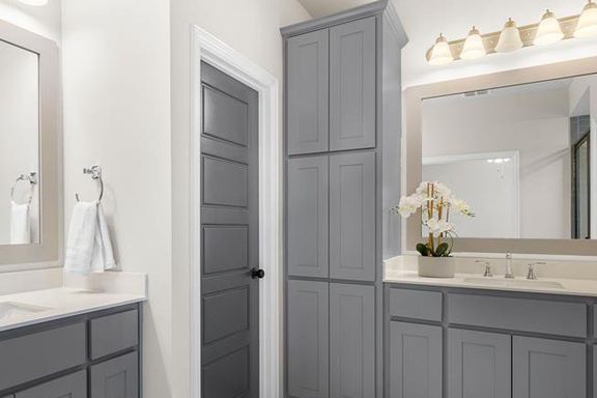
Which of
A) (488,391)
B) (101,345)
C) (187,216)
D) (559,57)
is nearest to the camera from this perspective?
(101,345)

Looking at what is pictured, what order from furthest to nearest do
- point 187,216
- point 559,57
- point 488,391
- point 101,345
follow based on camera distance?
point 559,57, point 488,391, point 187,216, point 101,345

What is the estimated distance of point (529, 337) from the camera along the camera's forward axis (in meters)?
2.38

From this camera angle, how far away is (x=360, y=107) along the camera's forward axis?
2811mm

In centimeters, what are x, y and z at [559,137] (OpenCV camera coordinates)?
(154, -36, 300)

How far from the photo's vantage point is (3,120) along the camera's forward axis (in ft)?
6.28

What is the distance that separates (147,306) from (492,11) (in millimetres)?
2811

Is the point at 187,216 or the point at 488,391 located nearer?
the point at 187,216

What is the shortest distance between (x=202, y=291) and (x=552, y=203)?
2169 mm

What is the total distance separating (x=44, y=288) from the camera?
204 centimetres

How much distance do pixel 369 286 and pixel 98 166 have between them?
1656 mm

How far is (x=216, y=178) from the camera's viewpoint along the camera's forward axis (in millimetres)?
2376

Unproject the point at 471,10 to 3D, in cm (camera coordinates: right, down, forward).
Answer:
(110, -122, 322)

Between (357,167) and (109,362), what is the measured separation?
177cm

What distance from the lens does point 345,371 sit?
273cm

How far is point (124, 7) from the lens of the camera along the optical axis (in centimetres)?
204

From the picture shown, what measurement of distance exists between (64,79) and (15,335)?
4.57ft

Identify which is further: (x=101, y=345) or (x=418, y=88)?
(x=418, y=88)

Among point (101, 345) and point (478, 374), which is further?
point (478, 374)

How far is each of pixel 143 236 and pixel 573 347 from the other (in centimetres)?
209

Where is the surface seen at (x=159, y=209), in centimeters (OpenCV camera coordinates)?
(-62, 5, 192)

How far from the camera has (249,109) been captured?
2.74 meters

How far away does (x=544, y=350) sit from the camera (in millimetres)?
2351
